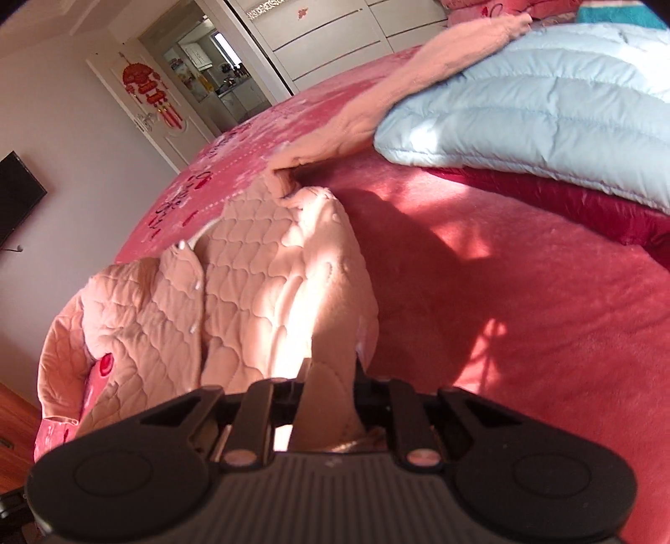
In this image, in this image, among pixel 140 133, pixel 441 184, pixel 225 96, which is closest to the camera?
pixel 441 184

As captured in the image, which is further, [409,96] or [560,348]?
[409,96]

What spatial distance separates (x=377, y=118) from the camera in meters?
0.27

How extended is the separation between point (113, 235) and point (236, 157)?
1.42 metres

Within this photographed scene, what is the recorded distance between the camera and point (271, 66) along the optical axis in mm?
1830

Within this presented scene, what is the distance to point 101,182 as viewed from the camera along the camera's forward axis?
1.56 meters

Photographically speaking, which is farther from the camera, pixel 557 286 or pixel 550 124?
pixel 557 286

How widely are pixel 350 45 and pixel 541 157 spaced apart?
2.33 meters

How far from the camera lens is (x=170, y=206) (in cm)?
86.8

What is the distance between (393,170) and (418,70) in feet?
0.53

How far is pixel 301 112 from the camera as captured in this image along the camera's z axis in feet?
2.80

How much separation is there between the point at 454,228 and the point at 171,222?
716mm

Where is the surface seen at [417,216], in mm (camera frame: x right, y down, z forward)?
(84, -80, 308)

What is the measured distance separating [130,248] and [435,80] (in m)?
0.96

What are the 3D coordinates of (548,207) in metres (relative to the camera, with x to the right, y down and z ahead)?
(0.188, -0.076, 0.221)

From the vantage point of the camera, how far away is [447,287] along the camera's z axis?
0.776 feet

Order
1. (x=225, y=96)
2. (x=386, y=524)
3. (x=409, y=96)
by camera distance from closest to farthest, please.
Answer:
(x=386, y=524)
(x=409, y=96)
(x=225, y=96)

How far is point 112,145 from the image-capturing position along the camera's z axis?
1.65m

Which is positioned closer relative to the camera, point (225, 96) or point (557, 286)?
point (557, 286)

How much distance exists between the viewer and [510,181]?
23.6 centimetres

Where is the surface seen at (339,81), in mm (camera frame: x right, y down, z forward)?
(13, -804, 989)

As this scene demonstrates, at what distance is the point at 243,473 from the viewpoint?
0.05 m

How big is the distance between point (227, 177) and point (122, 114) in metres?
2.09
